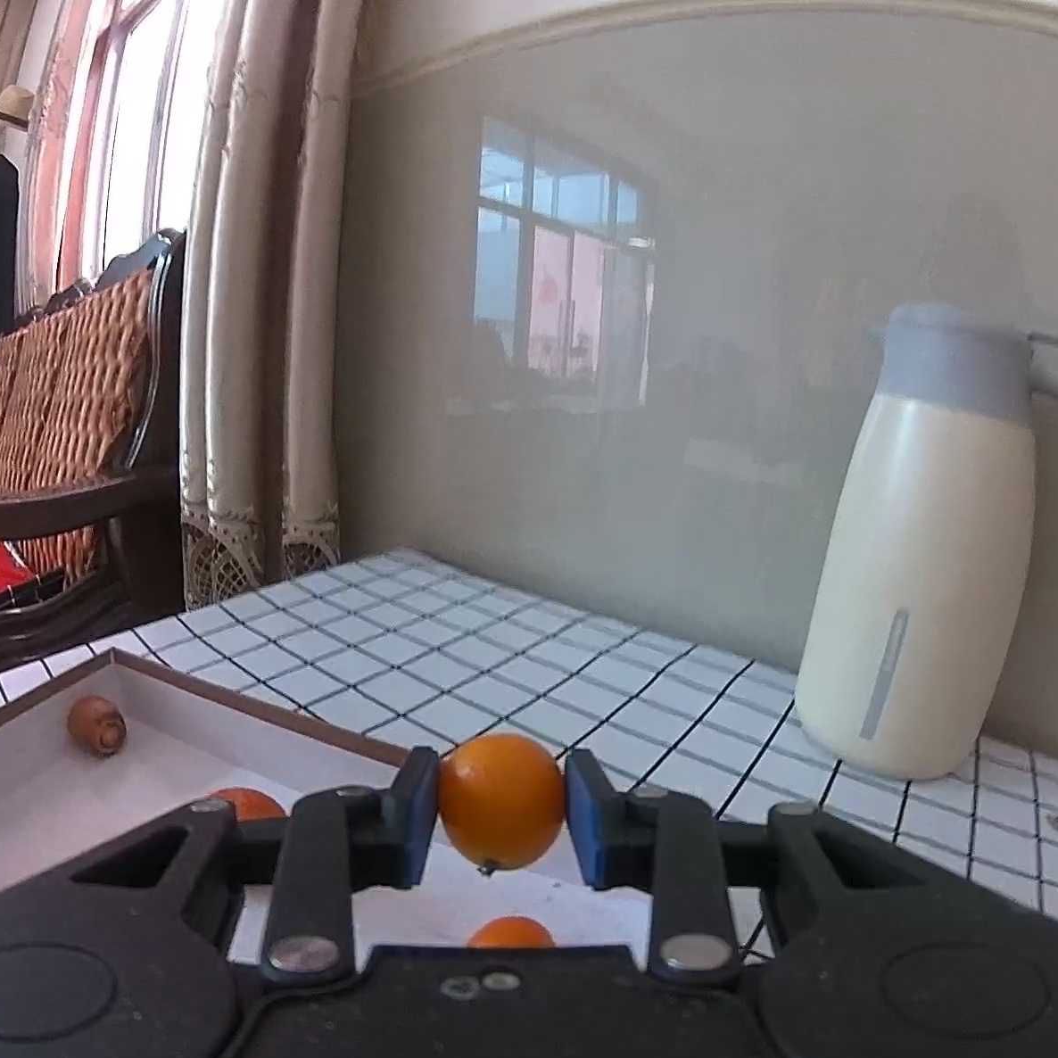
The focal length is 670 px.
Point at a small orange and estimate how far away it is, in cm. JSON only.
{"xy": [501, 801], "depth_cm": 12.3}
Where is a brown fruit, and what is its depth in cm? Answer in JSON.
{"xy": [97, 723], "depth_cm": 30.6}
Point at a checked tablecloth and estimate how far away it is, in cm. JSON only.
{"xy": [519, 643], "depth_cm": 49.5}
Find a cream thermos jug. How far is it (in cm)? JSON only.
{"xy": [938, 554], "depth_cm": 29.6}
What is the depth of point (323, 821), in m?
0.087
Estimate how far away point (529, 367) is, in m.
0.564
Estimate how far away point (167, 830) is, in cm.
7.8
